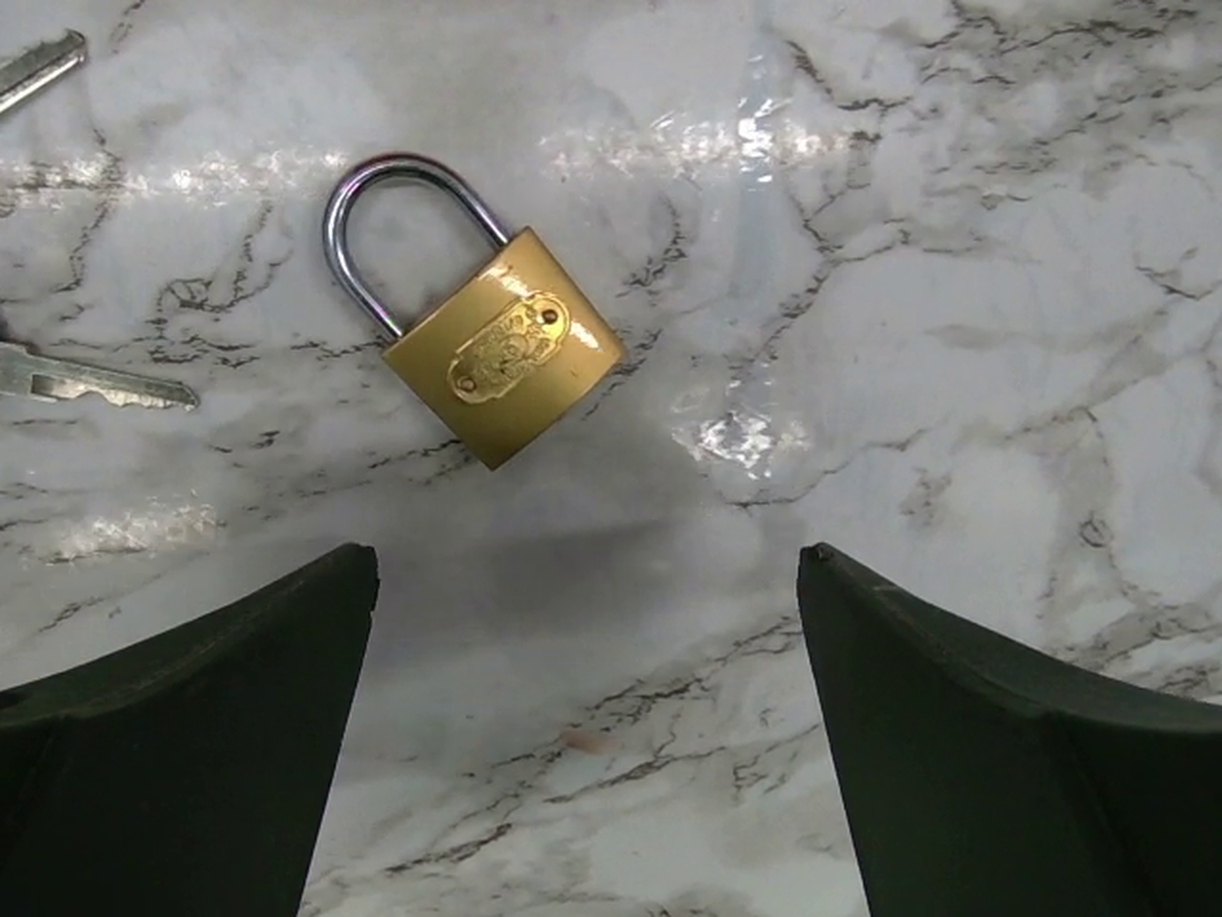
1. From the image, estimate how long the brass padlock @ (516, 348) really is. No need to be exact. Tell me briefly.
6 centimetres end to end.
2. I'm about to grab the brass padlock @ (516, 348). How wide is it? No need to be exact. Tell me briefly.
About 4 centimetres across.
